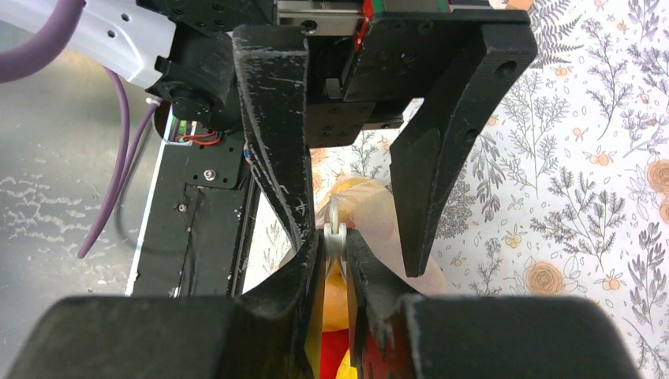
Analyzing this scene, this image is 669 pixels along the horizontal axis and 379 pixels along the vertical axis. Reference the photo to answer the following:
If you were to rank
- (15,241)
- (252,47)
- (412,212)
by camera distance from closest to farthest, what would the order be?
1. (252,47)
2. (412,212)
3. (15,241)

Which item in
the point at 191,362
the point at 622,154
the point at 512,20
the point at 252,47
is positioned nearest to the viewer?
the point at 191,362

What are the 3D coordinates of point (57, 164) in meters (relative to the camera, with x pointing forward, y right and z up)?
(0.461, -0.383, 0.039)

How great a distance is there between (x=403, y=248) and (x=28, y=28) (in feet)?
1.049

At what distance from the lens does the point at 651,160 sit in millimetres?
383

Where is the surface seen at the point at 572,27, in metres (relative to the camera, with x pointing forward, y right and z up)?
(0.424, 0.295, 0.209)

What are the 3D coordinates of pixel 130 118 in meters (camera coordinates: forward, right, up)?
(0.463, -0.284, 0.103)

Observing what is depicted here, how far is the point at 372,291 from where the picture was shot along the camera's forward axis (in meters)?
0.079

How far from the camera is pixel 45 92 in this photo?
0.489 m

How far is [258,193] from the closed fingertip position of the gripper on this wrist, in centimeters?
29.8

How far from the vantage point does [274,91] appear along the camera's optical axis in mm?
110

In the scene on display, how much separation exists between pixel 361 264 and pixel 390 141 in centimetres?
33.6

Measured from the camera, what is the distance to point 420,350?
1.20 inches

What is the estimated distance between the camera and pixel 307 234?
0.501ft

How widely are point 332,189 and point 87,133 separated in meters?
0.353

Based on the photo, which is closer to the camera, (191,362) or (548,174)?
(191,362)

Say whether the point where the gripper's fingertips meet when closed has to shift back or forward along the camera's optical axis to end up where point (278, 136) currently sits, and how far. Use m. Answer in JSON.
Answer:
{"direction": "back", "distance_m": 0.025}

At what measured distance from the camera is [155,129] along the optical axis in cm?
45.4

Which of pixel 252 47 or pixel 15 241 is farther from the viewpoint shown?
pixel 15 241

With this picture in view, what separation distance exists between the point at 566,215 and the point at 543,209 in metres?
0.024

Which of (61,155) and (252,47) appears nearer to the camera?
(252,47)

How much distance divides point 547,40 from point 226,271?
0.489m

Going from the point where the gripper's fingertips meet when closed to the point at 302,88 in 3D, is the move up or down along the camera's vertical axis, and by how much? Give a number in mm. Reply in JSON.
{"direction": "up", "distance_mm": 52}

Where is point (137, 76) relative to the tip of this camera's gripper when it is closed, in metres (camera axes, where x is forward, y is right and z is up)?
(0.149, -0.176, 0.121)

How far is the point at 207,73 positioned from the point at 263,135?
237mm

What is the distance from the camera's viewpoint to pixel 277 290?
0.080 metres

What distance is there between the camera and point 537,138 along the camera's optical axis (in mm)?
401
